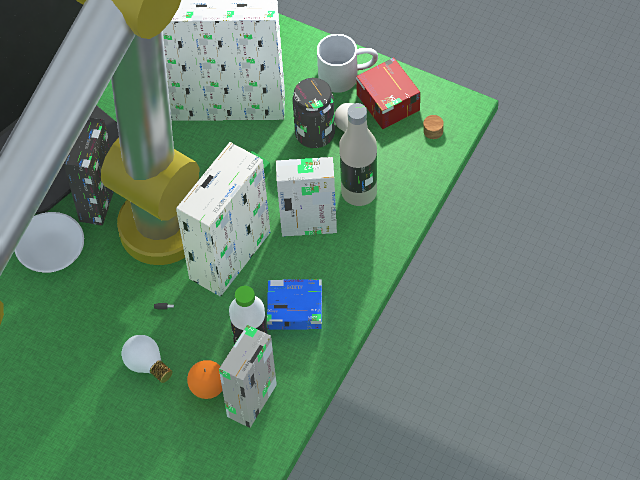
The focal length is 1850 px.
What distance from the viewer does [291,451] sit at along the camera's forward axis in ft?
9.346

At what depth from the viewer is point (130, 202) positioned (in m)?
2.972

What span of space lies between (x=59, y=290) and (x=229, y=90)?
0.438 metres

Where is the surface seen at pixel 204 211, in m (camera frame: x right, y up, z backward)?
(-0.176, 0.043, -2.821)

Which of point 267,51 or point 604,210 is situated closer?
point 267,51

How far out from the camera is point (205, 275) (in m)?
2.962

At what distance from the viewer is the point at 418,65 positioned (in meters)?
4.355

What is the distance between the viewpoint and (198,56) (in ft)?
9.898

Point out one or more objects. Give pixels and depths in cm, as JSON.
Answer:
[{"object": "box", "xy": [306, 196], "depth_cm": 294.7}, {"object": "bowl", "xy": [50, 242], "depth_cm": 305.3}]

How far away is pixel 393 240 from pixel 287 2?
1.550 m

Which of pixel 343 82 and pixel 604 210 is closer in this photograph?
pixel 343 82

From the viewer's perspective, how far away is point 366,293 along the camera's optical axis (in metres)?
2.988

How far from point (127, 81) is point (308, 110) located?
0.454 m

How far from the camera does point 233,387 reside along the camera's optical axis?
277.1 cm

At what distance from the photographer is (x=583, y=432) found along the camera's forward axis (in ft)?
12.644

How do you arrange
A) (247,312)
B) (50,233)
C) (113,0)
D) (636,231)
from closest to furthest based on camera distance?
(113,0), (247,312), (50,233), (636,231)

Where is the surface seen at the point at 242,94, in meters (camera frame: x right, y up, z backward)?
(-0.130, 0.244, -3.106)

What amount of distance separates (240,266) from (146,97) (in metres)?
0.416
